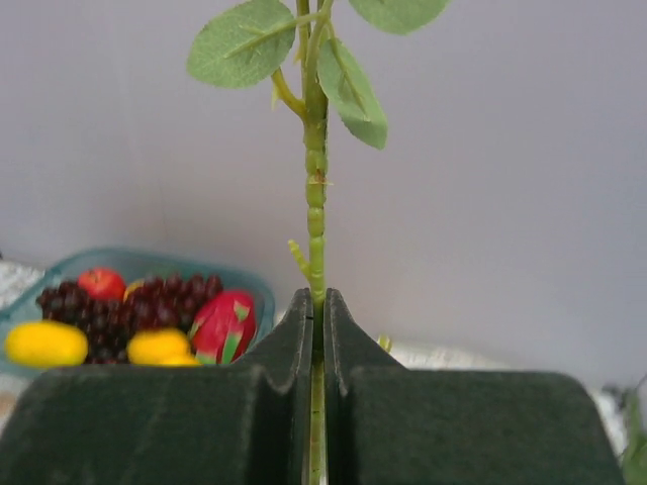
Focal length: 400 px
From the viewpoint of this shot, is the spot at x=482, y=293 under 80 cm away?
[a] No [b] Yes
b
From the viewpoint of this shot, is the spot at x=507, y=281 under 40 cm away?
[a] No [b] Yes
a
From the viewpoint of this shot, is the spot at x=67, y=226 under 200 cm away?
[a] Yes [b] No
a
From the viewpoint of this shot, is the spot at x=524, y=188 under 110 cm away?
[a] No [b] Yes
b
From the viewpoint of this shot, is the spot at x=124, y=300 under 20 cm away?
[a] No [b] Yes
a
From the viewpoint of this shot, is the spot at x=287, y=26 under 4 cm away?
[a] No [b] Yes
a
